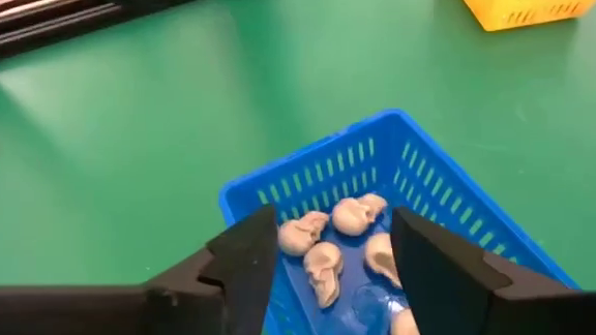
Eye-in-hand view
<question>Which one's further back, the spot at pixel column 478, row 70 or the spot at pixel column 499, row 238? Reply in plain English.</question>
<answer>It's the spot at pixel column 478, row 70.</answer>
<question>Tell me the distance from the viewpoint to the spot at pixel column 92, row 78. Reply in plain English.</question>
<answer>Its depth is about 35.7 cm.</answer>
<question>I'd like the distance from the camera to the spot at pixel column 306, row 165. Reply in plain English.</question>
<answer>The depth is 18.6 cm.</answer>
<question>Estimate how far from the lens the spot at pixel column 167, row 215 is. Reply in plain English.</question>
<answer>24.3 cm.</answer>
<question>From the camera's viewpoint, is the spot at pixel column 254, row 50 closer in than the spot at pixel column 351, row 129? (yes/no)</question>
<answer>no</answer>
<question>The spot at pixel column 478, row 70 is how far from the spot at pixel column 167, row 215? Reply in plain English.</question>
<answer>That's roughly 27.8 cm.</answer>
